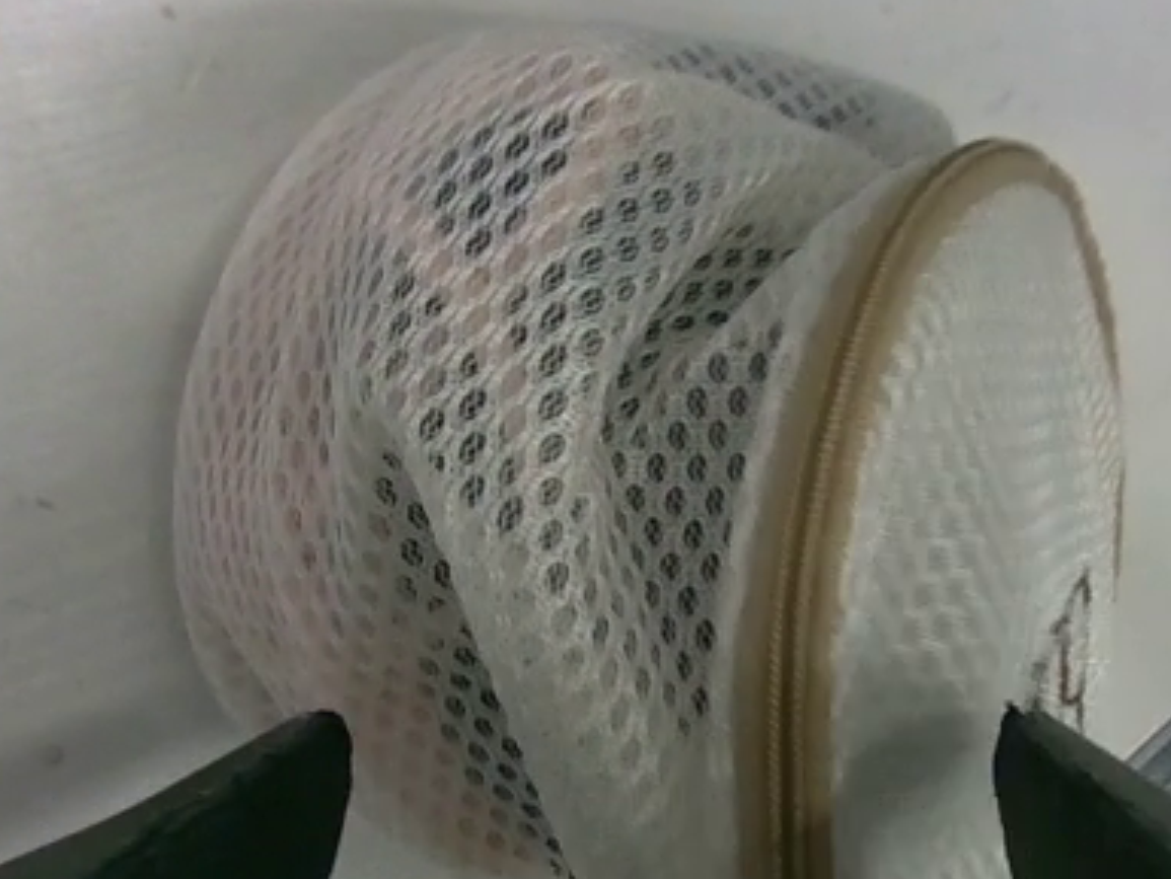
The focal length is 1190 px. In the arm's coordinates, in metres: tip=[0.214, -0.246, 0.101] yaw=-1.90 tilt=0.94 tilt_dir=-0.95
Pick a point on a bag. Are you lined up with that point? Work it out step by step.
Bag: pixel (649, 427)
Spot straight below the gripper: (687, 722)
Error right in the picture ≈ -0.006 m
Error up in the picture ≈ 0.037 m
Picture right, in the arm's axes = (cos(yaw), sin(yaw)) = (cos(-1.90), sin(-1.90)) = (-0.323, -0.946)
Picture up, in the arm's axes = (-sin(yaw), cos(yaw)) = (0.946, -0.323)
Move = error right × picture right + error up × picture up = -0.006 × (-0.323, -0.946) + 0.037 × (0.946, -0.323) = (0.037, -0.006) m
Target = tip + move = (0.214, -0.246) + (0.037, -0.006) = (0.251, -0.252) m
Distance to move = √(0.037² + (-0.006)²) = 0.037 m
Lined up (within 0.02 m)? 0.037 ≥ 0.02, so no
